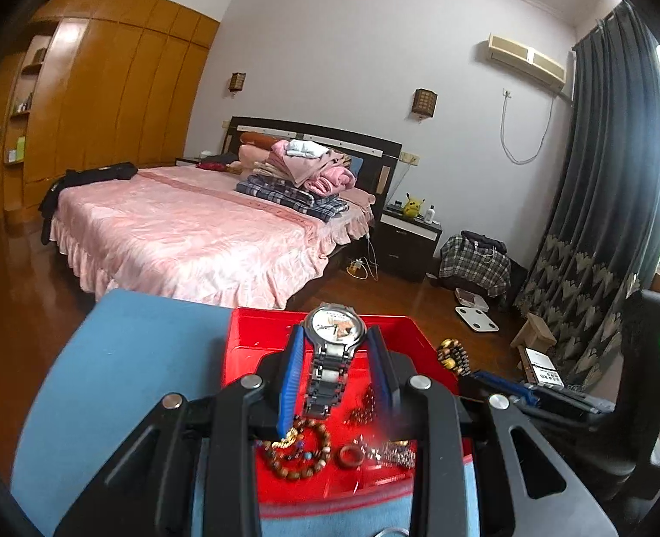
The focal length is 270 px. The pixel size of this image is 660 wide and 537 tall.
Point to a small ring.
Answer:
[350,456]

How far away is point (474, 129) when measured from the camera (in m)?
1.806

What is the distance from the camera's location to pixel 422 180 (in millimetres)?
2125

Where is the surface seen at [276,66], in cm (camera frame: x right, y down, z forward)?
(-59.2, -218.3, 221.5)

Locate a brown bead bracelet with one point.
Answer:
[300,454]

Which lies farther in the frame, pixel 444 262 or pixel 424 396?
pixel 444 262

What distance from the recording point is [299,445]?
0.211 meters

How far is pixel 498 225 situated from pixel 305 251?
5.991ft

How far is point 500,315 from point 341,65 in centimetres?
267.3

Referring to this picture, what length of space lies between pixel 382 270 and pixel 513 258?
4.151 feet

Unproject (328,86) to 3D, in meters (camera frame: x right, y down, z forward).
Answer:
(-0.022, -1.754, 2.128)

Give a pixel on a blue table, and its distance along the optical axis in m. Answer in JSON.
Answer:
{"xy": [132, 353], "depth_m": 0.249}

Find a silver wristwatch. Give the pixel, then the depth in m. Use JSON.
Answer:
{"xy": [333, 331], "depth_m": 0.120}

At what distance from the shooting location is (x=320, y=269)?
4.105 feet

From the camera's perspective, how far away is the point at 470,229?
2093 mm

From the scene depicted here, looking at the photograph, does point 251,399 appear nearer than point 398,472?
Yes

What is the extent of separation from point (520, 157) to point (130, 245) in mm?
2634

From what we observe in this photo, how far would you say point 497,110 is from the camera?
5.435 feet

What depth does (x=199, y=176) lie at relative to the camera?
1655 mm

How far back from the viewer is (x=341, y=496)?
12.9 cm

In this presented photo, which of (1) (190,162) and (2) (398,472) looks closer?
(2) (398,472)
